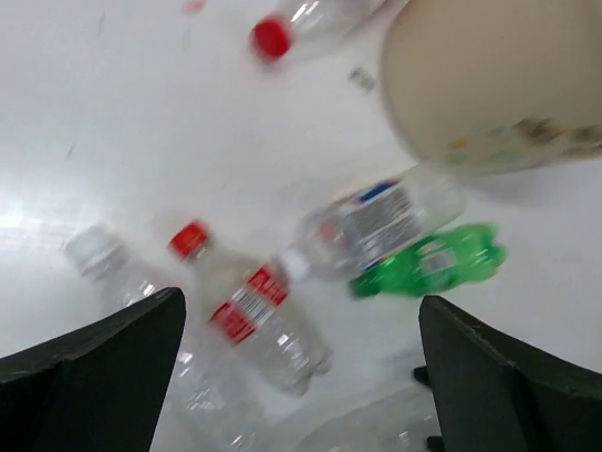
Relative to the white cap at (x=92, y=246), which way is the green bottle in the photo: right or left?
right

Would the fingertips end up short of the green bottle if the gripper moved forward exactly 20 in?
no

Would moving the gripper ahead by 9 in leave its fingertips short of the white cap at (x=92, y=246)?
no

